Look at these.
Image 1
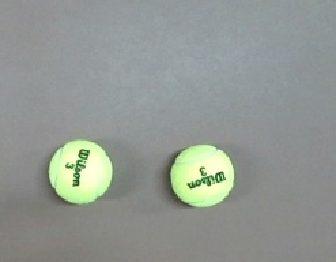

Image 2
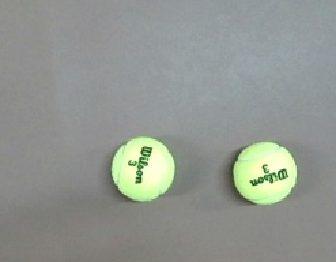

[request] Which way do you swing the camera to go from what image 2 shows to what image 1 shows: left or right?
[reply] right
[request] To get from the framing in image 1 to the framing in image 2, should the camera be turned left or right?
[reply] left
